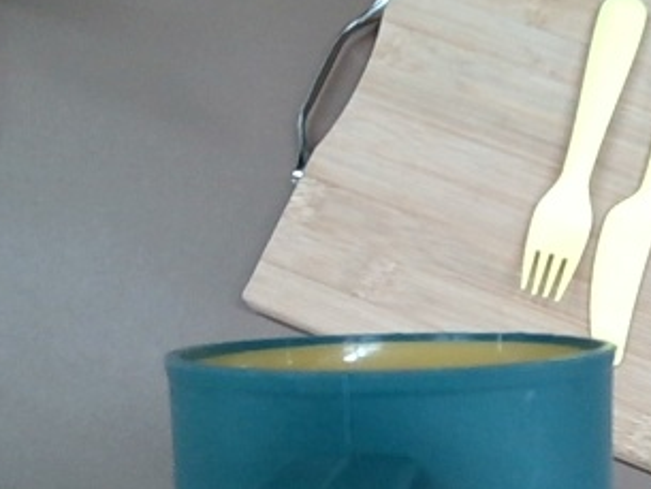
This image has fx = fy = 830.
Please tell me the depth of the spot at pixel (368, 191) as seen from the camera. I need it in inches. 15.2 in.
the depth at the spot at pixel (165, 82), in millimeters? 447 mm.
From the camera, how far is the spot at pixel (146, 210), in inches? 16.6 in.
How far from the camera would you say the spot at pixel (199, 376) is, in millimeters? 120 mm.
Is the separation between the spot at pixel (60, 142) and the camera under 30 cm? No.
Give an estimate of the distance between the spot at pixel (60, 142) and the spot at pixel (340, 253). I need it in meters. 0.163 m.
